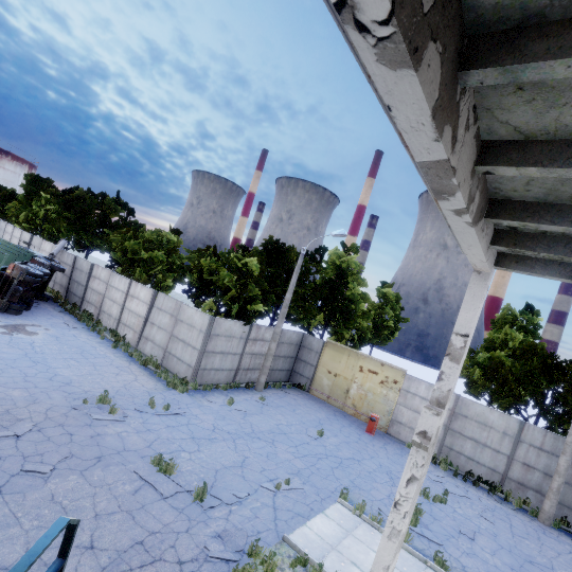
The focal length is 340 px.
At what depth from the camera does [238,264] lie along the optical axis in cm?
2066

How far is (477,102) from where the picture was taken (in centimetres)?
320

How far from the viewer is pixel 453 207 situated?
3895 millimetres

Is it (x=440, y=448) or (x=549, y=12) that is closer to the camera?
(x=549, y=12)

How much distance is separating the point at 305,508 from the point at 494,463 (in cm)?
1157

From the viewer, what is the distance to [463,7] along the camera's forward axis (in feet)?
8.13

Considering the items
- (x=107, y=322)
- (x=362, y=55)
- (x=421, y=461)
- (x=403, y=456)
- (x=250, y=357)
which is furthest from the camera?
(x=107, y=322)

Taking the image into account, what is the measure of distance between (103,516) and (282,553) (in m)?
4.25

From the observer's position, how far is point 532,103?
9.76 ft

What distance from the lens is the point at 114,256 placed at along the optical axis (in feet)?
86.9

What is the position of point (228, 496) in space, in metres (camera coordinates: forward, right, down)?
(9.41, -1.63, 6.03)

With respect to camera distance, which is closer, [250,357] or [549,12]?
[549,12]

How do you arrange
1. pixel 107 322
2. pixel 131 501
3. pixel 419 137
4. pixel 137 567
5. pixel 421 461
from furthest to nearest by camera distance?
1. pixel 107 322
2. pixel 131 501
3. pixel 137 567
4. pixel 421 461
5. pixel 419 137

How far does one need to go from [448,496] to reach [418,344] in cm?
6761

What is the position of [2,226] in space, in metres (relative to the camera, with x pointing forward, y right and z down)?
(41.17, -32.70, -6.73)

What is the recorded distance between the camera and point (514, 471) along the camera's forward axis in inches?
604

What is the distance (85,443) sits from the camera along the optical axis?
395 inches

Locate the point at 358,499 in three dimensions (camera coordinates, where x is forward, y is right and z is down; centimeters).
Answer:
(1131, 255, 747)

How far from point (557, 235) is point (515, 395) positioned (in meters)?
17.9

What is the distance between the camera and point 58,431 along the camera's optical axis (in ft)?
33.5

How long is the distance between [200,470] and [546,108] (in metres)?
11.5

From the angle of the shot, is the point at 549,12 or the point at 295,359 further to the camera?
the point at 295,359

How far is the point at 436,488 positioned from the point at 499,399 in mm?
8656
